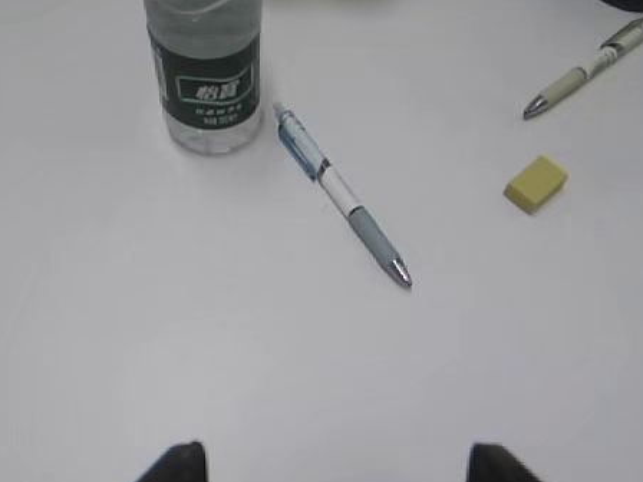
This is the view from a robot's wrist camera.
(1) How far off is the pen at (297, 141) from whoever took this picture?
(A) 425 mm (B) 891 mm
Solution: A
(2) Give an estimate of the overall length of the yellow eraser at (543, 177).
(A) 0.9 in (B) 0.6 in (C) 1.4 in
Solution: C
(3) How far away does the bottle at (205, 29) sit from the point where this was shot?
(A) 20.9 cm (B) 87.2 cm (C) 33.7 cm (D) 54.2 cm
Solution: C
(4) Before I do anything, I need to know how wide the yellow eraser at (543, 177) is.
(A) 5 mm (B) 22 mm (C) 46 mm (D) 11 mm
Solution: B
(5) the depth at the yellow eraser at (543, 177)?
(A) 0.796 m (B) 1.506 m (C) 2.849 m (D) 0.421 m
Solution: D
